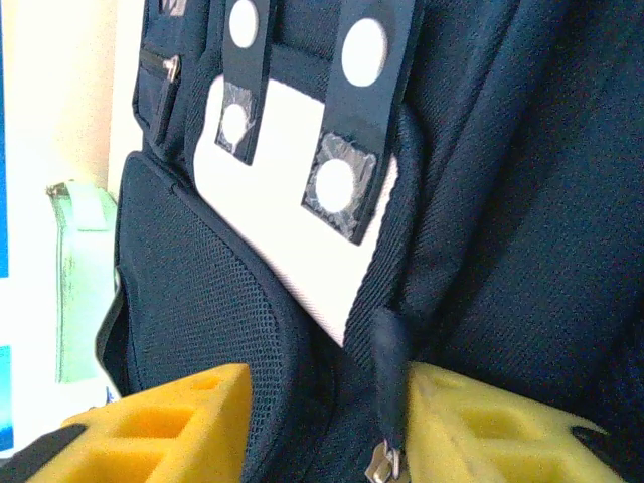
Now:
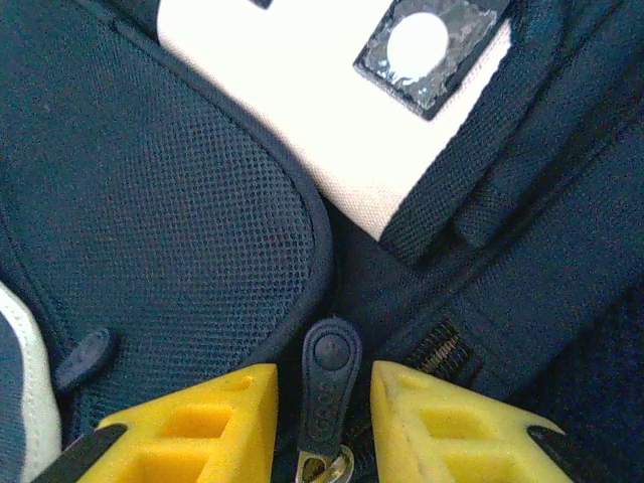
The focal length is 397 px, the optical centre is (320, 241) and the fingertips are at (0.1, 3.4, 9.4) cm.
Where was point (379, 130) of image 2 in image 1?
[325, 256]
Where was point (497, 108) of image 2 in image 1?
[392, 235]
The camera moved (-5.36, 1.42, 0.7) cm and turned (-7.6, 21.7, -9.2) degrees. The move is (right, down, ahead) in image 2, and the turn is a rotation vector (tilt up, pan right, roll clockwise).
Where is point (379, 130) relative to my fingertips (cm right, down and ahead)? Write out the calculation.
In image 1: (325, 256)
Lens distortion: small
Without the rotation = (325, 256) rotated by (7.6, -21.7, 9.2) degrees = (170, 190)
Disparity in x = 170 - 379 = -209 px
Pixels from centre = 170 - 320 = -150 px
Depth = (focal length × move right - pixels from centre × move ahead) / disparity = (397 × (-5.36) - (-150) × 0.7) / (-209) = (-2127.92 - (-105)) / (-209) = -2022.92 / (-209) = 9.7 cm
Right of the camera = (x - centre x) × depth / focal length = (379 - 320) × 9.7 / 397 = 1.4 cm
Down from the camera = (y - centre y) × depth / focal length = (130 - 241) × 9.7 / 397 = -2.7 cm
From the fingertips = (right, down, depth) - fingertips = (1.4, -2.7, 9.7) - (0.1, 3.4, 9.4) = (1.3, -6.1, 0.3) cm
Between the fingers? no
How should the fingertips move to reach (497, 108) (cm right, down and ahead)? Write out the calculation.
In image 1: (392, 235)
Lens distortion: small
Without the rotation = (392, 235) rotated by (7.6, -21.7, 9.2) degrees = (245, 181)
Disparity in x = 245 - 497 = -252 px
Pixels from centre = 245 - 320 = -75 px
Depth = (focal length × move right - pixels from centre × move ahead) / disparity = (397 × (-5.36) - (-75) × 0.7) / (-252) = (-2127.92 - (-52.5)) / (-252) = -2075.42 / (-252) = 8.2 cm
Right of the camera = (x - centre x) × depth / focal length = (497 - 320) × 8.2 / 397 = 3.7 cm
Down from the camera = (y - centre y) × depth / focal length = (108 - 241) × 8.2 / 397 = -2.7 cm
From the fingertips = (right, down, depth) - fingertips = (3.7, -2.7, 8.2) - (0.1, 3.4, 9.4) = (3.6, -6.1, -1.2) cm
Between the fingers? no
